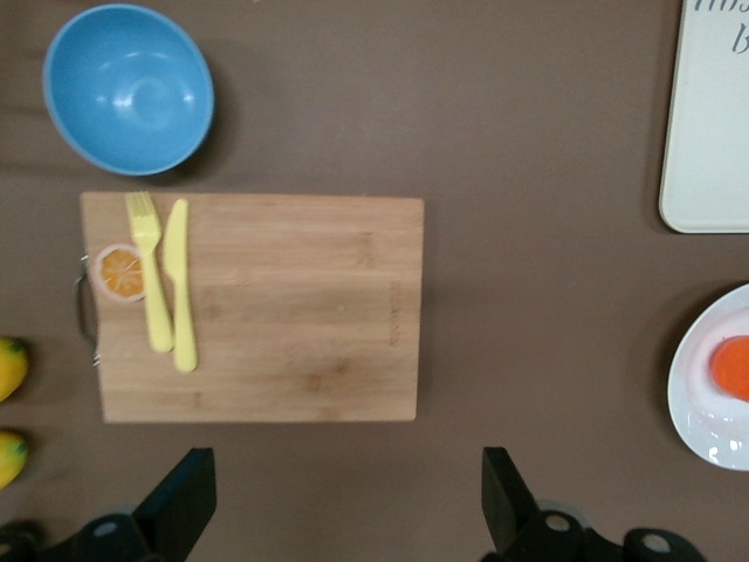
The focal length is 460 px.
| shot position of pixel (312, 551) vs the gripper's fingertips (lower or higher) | lower |
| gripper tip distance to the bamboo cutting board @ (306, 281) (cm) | 30.7 |
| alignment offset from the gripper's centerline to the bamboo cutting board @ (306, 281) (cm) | left: 6.3, up: 4.1 |
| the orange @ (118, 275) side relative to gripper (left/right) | left |
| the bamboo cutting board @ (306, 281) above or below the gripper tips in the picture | above |
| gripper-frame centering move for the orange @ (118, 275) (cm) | left: 24.5, up: 4.8 |
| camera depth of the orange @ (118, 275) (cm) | 44.2 |
